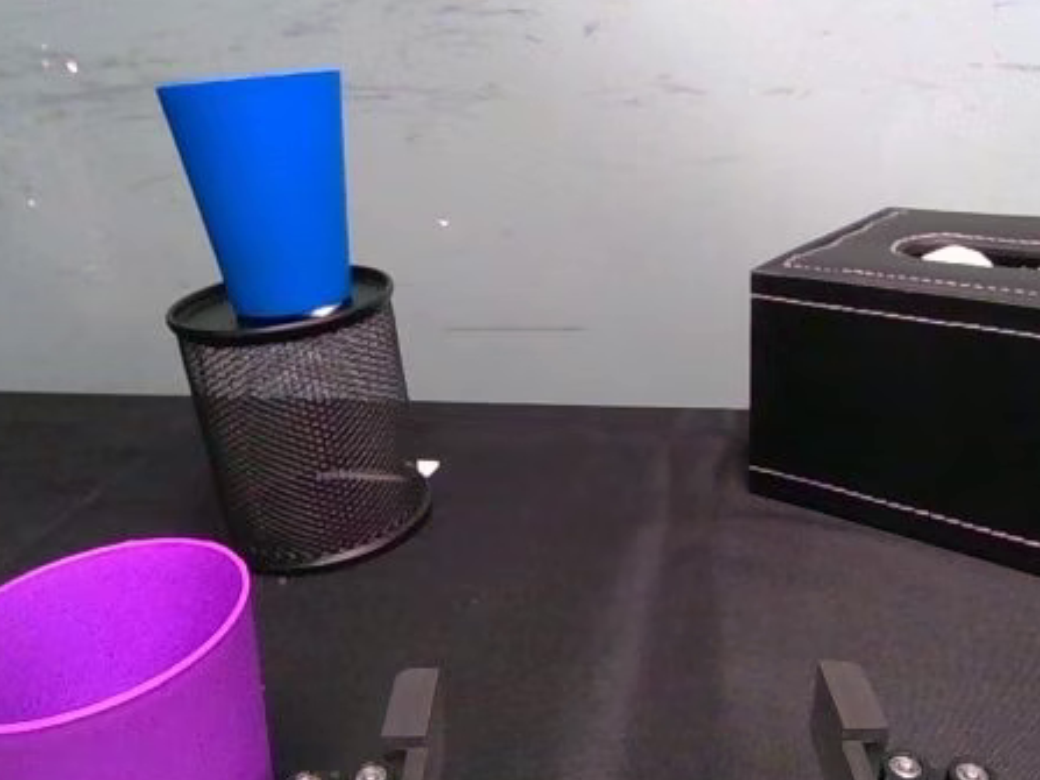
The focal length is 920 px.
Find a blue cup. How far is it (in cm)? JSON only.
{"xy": [271, 189], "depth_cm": 31.2}
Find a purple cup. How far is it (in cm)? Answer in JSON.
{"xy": [110, 739], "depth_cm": 15.8}
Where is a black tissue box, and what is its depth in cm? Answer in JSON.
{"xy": [1031, 410], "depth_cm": 29.8}
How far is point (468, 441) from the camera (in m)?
0.454
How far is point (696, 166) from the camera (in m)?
0.683
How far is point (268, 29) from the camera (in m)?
0.726
